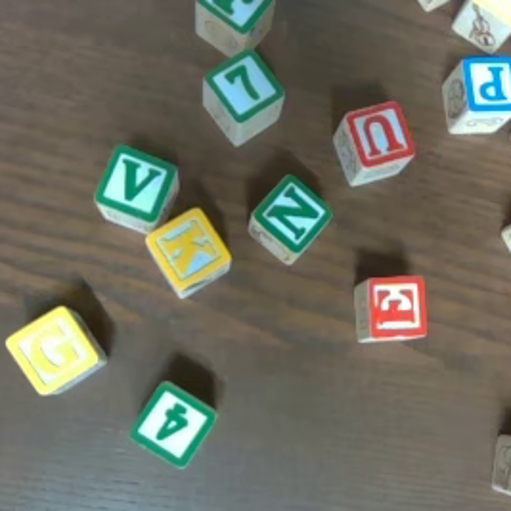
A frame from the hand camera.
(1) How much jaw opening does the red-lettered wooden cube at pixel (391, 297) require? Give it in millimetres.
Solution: 34mm or so.
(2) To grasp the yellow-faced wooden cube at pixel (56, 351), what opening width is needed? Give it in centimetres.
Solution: 3.3cm or so.
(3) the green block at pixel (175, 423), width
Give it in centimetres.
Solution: roughly 3.0cm
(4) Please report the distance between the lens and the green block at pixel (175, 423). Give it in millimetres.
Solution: Its depth is about 284mm.
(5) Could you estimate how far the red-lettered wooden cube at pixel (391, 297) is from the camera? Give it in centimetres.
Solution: Close to 30.9cm.
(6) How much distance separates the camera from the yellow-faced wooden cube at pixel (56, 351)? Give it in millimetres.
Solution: Maybe 277mm.
